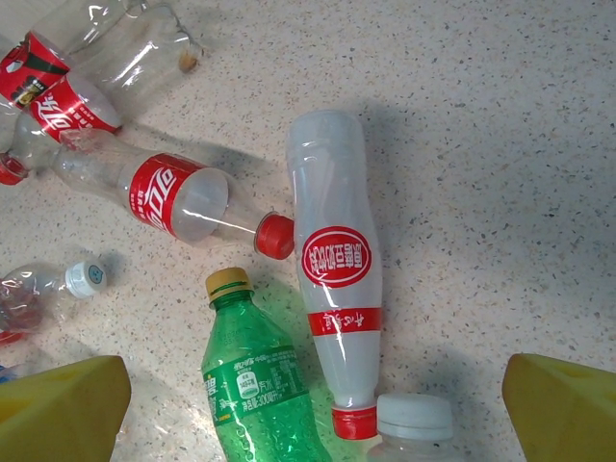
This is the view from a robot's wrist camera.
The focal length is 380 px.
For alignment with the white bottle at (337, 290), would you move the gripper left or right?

It's right for the white bottle at (337, 290).

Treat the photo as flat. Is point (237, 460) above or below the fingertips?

In the photo, point (237, 460) is below the fingertips.

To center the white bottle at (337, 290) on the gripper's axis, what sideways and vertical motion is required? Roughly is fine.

It's 1 centimeter right and 6 centimeters down.

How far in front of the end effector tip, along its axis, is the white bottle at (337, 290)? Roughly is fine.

12 centimeters in the pointing direction.

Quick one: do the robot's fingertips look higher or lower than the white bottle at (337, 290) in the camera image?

In the camera image, the robot's fingertips appear lower than the white bottle at (337, 290).

